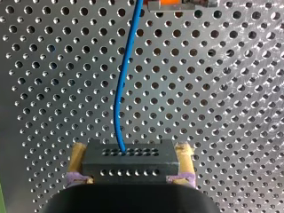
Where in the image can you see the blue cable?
[120,89]

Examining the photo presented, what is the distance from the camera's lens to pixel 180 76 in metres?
0.315

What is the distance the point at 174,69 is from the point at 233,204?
224mm

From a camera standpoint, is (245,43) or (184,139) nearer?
(245,43)

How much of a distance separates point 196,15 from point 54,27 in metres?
0.149

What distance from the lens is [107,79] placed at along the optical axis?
31.0 cm

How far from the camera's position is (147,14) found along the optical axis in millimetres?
280

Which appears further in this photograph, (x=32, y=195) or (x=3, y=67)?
(x=32, y=195)

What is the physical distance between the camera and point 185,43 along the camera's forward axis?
0.983 feet

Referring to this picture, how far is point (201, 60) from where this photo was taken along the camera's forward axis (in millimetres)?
302

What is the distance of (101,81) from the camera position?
311 mm

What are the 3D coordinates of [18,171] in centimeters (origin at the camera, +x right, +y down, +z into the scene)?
(-17.4, 9.2, 36.9)

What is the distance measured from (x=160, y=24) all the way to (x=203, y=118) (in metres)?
0.127

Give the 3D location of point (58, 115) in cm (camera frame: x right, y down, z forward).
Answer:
(-10.5, 1.2, 33.2)

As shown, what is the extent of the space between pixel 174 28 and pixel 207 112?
111mm

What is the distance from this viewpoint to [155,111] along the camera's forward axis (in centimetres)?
33.0

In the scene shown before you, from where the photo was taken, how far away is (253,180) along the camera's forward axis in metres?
0.374
